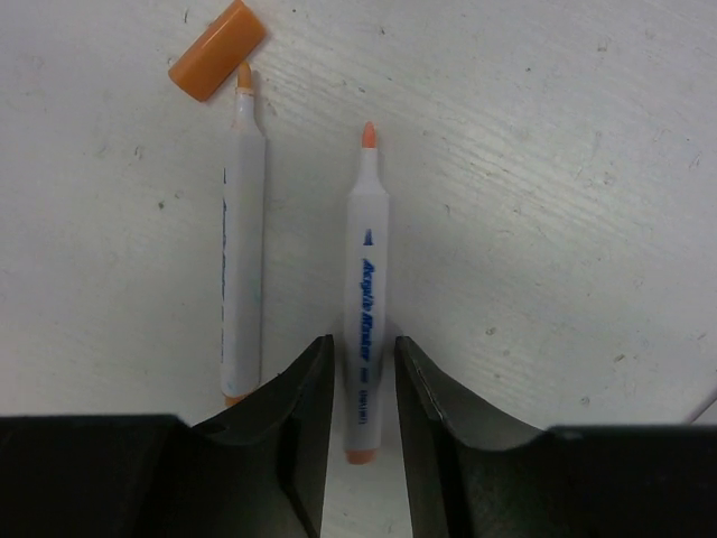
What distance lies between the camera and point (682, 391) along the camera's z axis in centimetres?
14.9

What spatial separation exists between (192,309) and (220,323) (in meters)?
0.01

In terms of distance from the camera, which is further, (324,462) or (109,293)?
(109,293)

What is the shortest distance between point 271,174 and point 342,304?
4.8 cm

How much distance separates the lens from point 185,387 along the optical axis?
16.1 cm

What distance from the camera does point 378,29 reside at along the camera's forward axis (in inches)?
5.11

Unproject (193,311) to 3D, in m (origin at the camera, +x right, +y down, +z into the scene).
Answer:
(-0.061, 0.012, 0.154)

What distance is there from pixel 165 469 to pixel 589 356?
0.482ft

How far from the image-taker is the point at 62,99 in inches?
5.55

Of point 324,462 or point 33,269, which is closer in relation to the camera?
point 324,462

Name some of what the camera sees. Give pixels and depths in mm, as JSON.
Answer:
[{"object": "white uncapped pen barrel", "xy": [364, 281], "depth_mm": 145}, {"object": "loose orange cap", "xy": [219, 50], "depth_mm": 128}]

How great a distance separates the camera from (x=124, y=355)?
6.31 inches

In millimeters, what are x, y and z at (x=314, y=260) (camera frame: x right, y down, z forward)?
(-18, -5, 147)

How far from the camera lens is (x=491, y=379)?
152 millimetres

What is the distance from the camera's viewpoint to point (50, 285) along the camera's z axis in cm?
15.6

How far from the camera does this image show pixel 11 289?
15.8 cm

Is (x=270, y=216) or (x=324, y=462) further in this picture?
(x=270, y=216)

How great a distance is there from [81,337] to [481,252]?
14.6 centimetres
